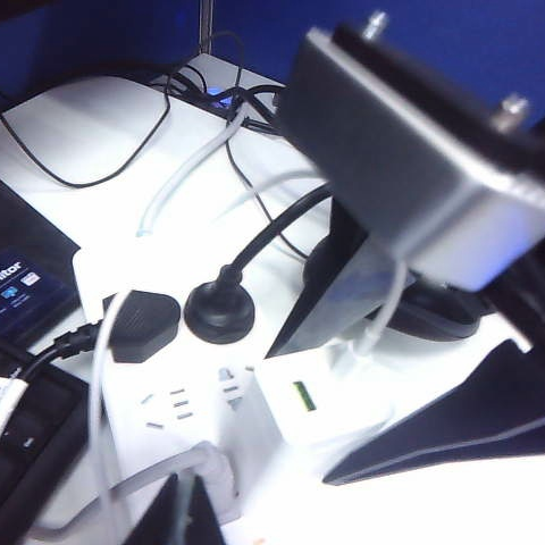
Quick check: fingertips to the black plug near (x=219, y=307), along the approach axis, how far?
About 6.1 inches
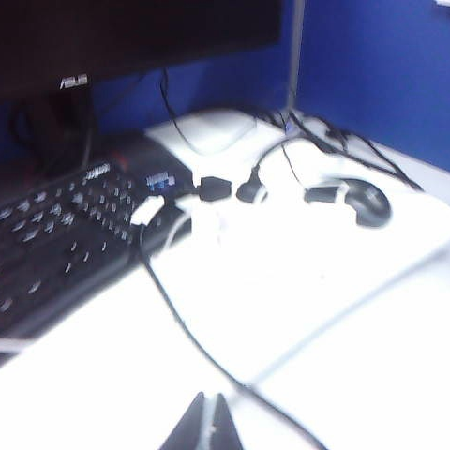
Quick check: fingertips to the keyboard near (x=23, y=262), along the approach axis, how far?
About 9.8 inches
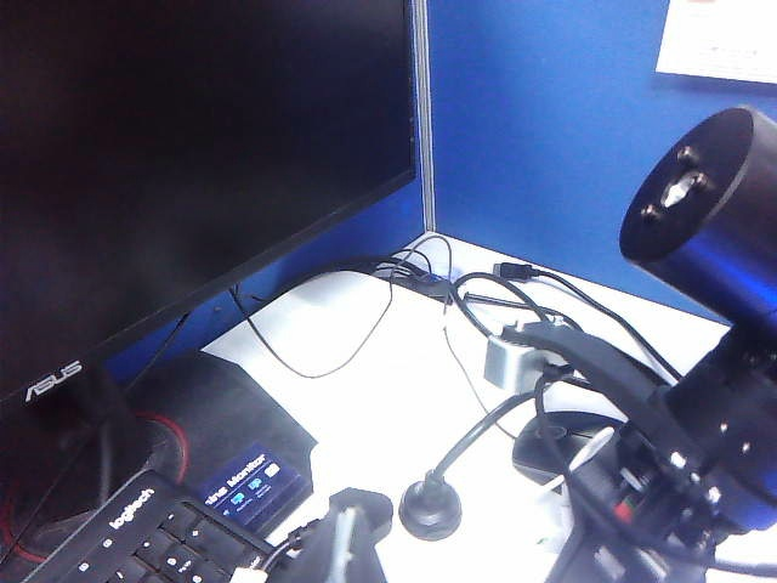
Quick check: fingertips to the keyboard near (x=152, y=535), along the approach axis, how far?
About 6.0 inches
